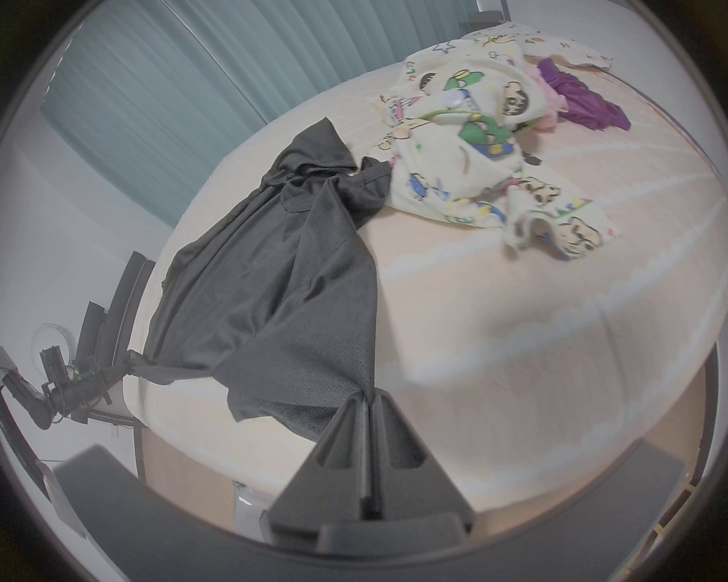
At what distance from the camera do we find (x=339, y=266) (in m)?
0.147

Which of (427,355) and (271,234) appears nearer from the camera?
(427,355)

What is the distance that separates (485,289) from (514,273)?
2.4 cm

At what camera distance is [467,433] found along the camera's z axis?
8.7 cm

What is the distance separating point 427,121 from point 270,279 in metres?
0.190

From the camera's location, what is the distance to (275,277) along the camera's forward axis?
0.577 feet

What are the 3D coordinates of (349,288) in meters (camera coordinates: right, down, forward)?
(-0.010, -0.002, 0.141)

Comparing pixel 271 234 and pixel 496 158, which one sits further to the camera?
pixel 271 234

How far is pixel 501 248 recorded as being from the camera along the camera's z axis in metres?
0.119

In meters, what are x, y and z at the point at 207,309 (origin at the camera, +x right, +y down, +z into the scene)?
(-0.210, 0.024, 0.221)

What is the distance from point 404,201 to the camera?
148mm

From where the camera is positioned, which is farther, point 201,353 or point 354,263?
point 201,353

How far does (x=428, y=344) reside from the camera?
0.116 m

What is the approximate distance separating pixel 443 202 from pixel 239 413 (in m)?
0.241

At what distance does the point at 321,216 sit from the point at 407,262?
0.081 metres

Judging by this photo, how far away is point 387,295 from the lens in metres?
0.139

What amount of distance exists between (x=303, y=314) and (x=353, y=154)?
0.778ft

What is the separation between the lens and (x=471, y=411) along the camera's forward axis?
0.299ft

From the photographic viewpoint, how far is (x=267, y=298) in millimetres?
172

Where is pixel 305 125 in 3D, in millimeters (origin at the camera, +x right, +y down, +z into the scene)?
(-161, -463, 437)

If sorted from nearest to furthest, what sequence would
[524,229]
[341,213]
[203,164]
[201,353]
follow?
1. [524,229]
2. [341,213]
3. [201,353]
4. [203,164]

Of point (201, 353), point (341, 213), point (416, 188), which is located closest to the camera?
point (416, 188)
